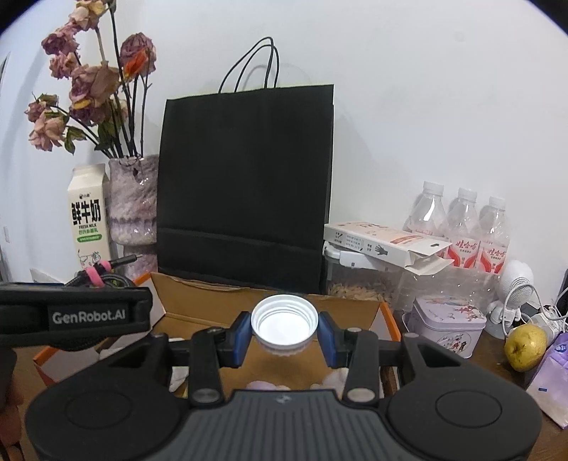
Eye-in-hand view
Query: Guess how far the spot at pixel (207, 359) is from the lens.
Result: 7.4 centimeters
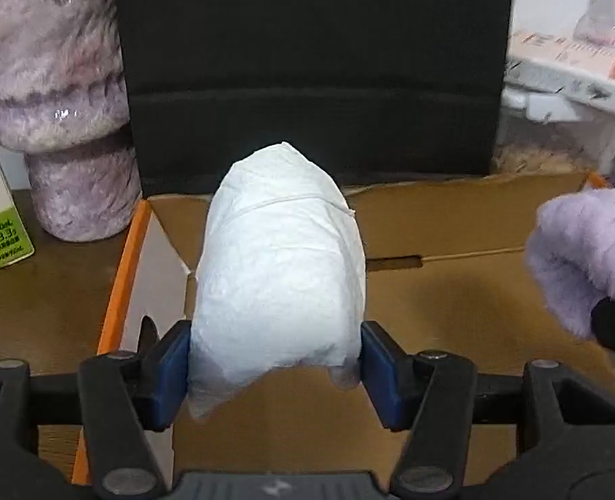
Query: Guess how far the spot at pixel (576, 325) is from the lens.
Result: 17.2 centimeters
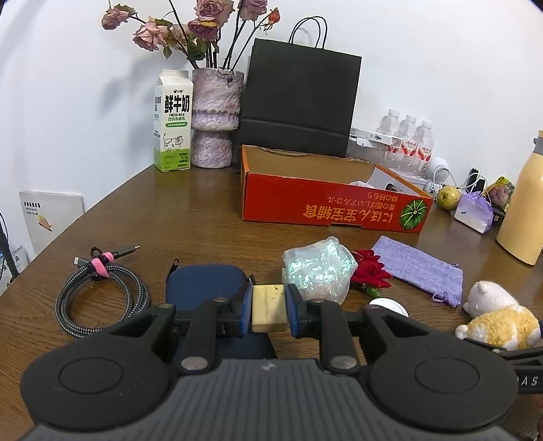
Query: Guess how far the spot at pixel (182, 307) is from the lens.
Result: 16.8 centimeters
